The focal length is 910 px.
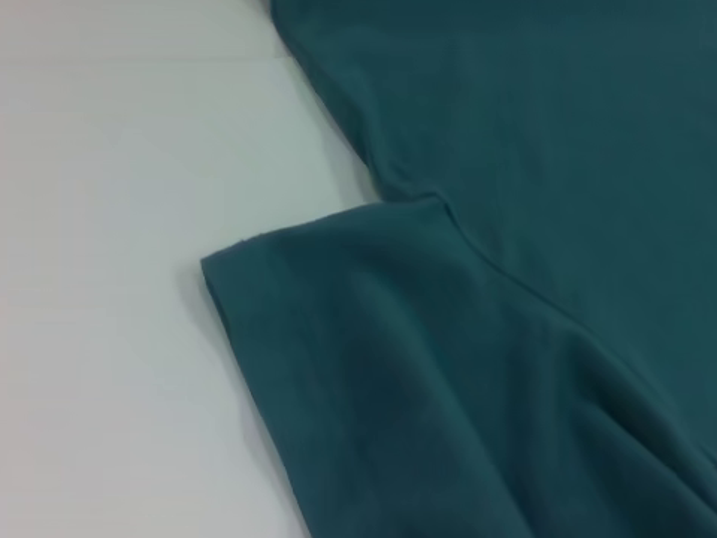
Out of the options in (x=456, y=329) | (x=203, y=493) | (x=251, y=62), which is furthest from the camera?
(x=251, y=62)

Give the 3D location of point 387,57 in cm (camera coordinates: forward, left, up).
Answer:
(38.4, -1.2, 9.0)

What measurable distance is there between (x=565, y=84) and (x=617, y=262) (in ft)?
0.400

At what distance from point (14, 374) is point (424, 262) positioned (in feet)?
0.401

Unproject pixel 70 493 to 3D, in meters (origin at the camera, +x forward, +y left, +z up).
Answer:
(0.213, 0.066, -0.052)

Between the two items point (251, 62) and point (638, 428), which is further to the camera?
point (251, 62)

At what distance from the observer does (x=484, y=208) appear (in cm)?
31.6

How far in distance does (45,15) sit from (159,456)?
0.696 ft

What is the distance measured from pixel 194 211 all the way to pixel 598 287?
132 mm

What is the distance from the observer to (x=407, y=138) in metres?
0.342

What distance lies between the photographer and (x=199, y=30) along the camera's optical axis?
14.82 inches

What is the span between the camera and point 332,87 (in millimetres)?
361

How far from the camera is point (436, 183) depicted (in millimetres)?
323

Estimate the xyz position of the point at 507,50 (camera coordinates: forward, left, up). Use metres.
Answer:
(0.410, -0.067, 0.099)

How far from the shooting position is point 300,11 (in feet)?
1.309

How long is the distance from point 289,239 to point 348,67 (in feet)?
0.389

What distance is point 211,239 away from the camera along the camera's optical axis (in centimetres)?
28.5

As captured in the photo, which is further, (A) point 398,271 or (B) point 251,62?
(B) point 251,62

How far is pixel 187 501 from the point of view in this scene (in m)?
0.217

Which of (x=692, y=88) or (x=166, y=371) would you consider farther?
(x=692, y=88)

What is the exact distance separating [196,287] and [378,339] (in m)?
0.056

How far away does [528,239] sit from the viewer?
0.306 m

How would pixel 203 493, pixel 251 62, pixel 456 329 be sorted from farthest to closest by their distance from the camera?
pixel 251 62 → pixel 456 329 → pixel 203 493
